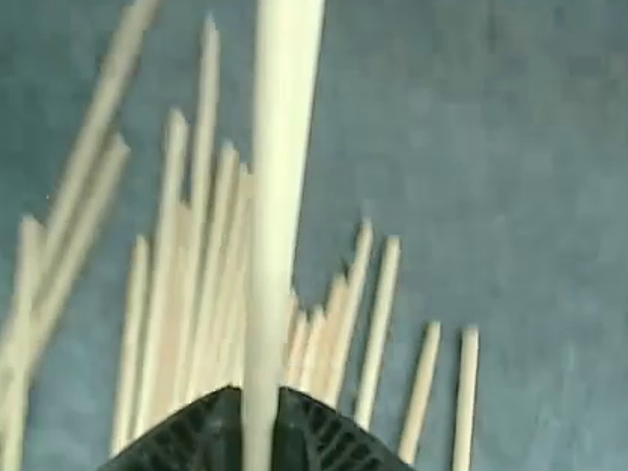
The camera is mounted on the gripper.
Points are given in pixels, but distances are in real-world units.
1. Length of the straight line joining the spot at pixel 0,106 and the spot at pixel 417,184?
165 mm
2. How far are the spot at pixel 615,172 and the spot at pixel 601,393 from each other?
92 mm
3. I'd like the distance from the camera to the spot at pixel 65,169.
261 mm
4. If I'm looking through this camera, how far away is the spot at pixel 417,184?
277 mm
5. Say the depth of the spot at pixel 128,68.
270 mm
6. what's the real distance the spot at pixel 65,169 to the spot at pixel 354,185
112 mm
